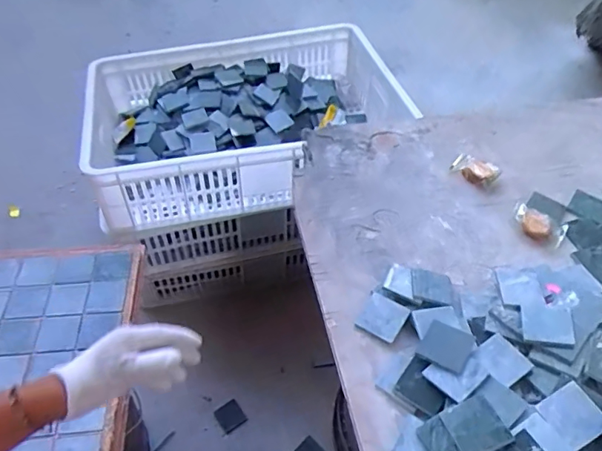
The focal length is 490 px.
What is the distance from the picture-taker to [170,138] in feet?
3.203

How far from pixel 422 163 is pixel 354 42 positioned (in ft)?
1.489

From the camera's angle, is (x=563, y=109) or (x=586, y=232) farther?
(x=563, y=109)

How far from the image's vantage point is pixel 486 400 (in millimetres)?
493

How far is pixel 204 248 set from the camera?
40.69 inches

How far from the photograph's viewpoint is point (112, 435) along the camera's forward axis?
563 millimetres

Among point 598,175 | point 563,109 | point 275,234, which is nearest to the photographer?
point 598,175

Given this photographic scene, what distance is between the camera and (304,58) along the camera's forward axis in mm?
1111

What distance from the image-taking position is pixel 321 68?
114.9 cm

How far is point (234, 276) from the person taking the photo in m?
1.188

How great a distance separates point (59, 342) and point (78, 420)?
0.372ft

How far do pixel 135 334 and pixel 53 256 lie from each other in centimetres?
30.1

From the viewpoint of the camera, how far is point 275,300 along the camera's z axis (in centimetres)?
119.1

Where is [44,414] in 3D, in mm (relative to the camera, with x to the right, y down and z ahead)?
(-222, 164, 422)

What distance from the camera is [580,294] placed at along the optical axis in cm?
56.8

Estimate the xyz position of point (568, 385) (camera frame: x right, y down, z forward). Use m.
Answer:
(0.271, 0.162, 0.494)

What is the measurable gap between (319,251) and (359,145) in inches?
8.67

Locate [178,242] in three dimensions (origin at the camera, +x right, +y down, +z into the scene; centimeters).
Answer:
(-25.0, 3.5, 99.2)

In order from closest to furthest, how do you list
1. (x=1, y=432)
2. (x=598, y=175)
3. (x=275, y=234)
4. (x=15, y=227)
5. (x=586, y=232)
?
(x=1, y=432) → (x=586, y=232) → (x=598, y=175) → (x=275, y=234) → (x=15, y=227)

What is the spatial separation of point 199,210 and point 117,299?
0.935 feet

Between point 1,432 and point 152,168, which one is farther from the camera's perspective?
point 152,168

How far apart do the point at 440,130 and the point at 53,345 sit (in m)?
0.670
